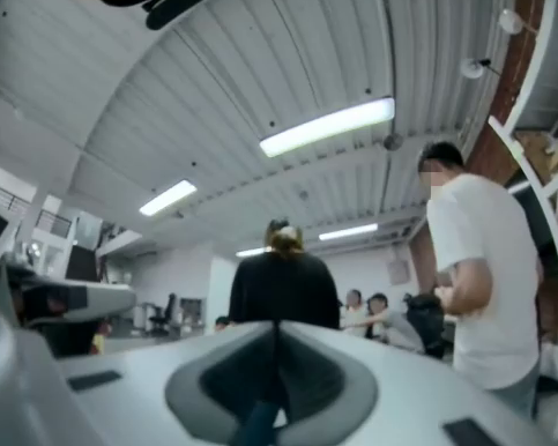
Q: How far away from the viewer does the spot at [287, 178] sit? Use a full sentence.
A: The range from the camera to the spot at [287, 178] is 229 cm.
Q: How far away from the viewer does the spot at [310, 149] sit? Use a full sentence.
A: The range from the camera to the spot at [310, 149] is 207 cm.
Q: How far away from the viewer does the spot at [366, 195] sit? Use a full sentence.
A: The range from the camera to the spot at [366, 195] is 298 cm.
